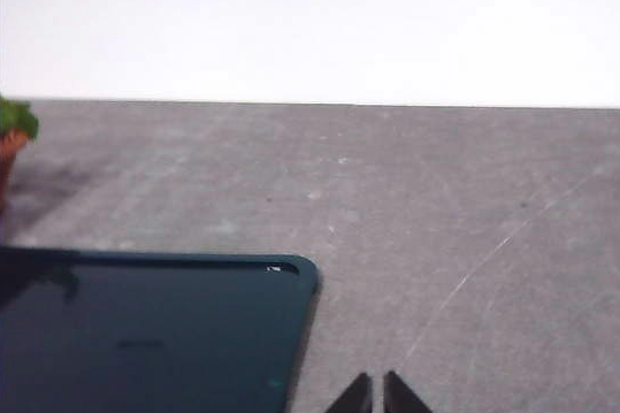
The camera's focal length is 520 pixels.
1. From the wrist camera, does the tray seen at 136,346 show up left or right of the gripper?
left
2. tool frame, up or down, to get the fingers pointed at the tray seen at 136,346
down
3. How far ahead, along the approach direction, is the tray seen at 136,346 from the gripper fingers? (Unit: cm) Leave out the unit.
15.8
